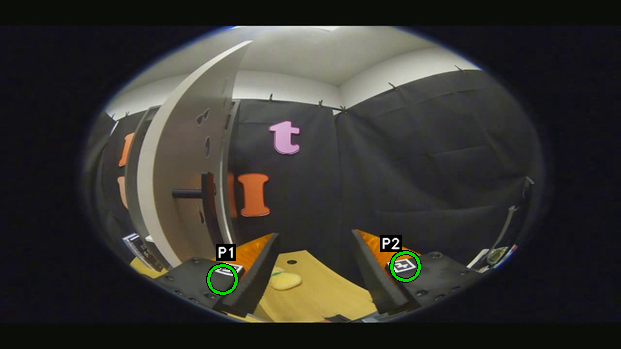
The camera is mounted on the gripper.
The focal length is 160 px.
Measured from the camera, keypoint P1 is 0.056 m away.
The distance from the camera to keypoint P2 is 0.066 m.
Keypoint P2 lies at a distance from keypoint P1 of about 0.100 m.
